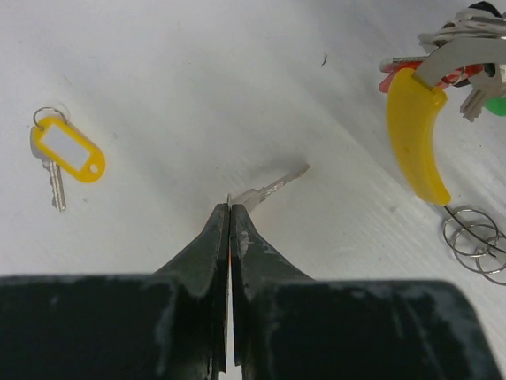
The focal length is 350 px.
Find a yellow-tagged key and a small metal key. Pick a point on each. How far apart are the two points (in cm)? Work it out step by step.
Yellow-tagged key: pixel (57, 140), depth ≈ 19.9 cm
Small metal key: pixel (49, 165), depth ≈ 20.4 cm
Gap in the image plane ≈ 1.6 cm
Depth gap = 20.4 − 19.9 = 0.5 cm
Straight-line distance = √(gap in the image plane² + depth gap²) = √(1.6² + 0.5²) = 1.7 cm
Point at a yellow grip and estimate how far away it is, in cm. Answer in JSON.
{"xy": [416, 104], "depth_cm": 10.9}
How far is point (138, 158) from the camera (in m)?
0.193
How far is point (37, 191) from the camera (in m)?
0.208
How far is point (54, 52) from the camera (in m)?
0.197
